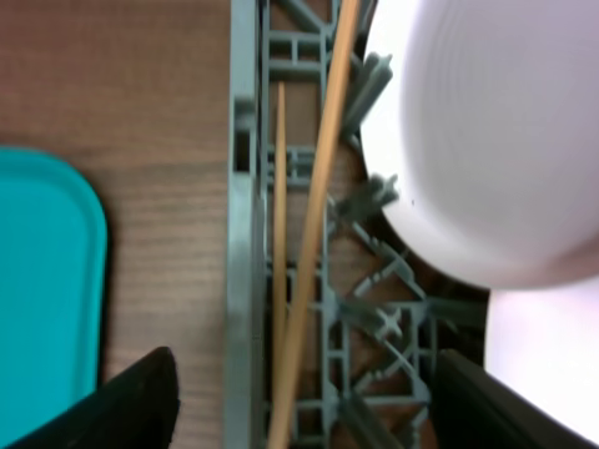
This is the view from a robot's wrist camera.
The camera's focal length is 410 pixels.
the wooden chopstick near (288, 368) distance along gripper axis:
8.9cm
the wooden chopstick near (288, 368) L-R distance from jaws:
Left: 0.8cm
